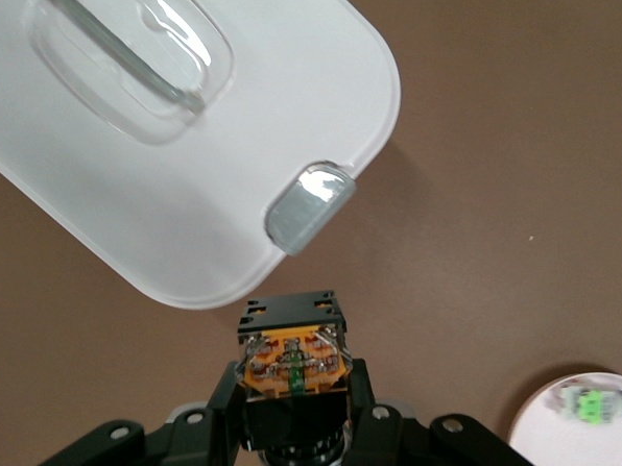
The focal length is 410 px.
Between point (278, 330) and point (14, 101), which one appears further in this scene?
point (14, 101)

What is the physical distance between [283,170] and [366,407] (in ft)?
0.572

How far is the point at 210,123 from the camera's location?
0.263 metres

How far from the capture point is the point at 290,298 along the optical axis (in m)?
0.151

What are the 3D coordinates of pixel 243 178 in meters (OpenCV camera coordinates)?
(-0.044, -0.035, 0.264)

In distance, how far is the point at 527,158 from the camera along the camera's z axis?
16.57 inches

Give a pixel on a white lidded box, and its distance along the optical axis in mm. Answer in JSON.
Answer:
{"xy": [185, 200], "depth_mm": 265}

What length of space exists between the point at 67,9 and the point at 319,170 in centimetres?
19.0

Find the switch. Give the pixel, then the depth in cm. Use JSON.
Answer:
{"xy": [293, 360], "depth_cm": 12.8}

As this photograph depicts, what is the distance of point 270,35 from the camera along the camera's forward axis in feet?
0.854

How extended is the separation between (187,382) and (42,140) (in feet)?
0.901

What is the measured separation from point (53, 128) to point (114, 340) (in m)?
0.243

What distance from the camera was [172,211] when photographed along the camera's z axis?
0.265 metres

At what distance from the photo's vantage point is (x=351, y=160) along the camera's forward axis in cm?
26.4

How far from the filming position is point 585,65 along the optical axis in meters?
0.418

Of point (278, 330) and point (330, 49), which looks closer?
point (278, 330)

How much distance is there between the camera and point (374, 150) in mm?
268

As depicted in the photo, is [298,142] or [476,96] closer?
[298,142]

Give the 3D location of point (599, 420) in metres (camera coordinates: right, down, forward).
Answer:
(0.297, 0.194, 0.403)
